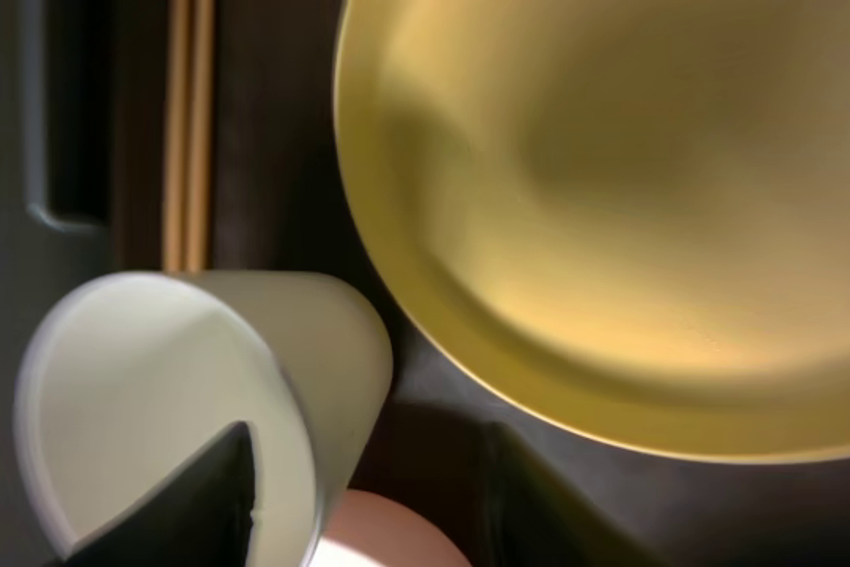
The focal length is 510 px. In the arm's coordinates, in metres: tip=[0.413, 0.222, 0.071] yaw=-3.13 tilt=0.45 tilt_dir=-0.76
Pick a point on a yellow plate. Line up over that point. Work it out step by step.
Yellow plate: at (592, 142)
Spot straight below the gripper: (440, 359)
Gap right in the picture ≈ 0.042 m
Gap up in the picture ≈ 0.068 m
Picture right, in the arm's axes = (cos(yaw), sin(yaw)) = (cos(-3.13), sin(-3.13)) = (-1.000, -0.012)
Picture up, in the arm's axes = (-sin(yaw), cos(yaw)) = (0.012, -1.000)
Move = gap right × picture right + gap up × picture up = 0.042 × (-1.000, -0.012) + 0.068 × (0.012, -1.000) = (-0.041, -0.069) m
New position = tip + move = (0.413, 0.222) + (-0.041, -0.069) = (0.372, 0.153) m
Length of the move = √((-0.041)² + (-0.069)²) = 0.080 m
Lined up before the move (within 0.02 m)? 0.080 ≥ 0.02, so no
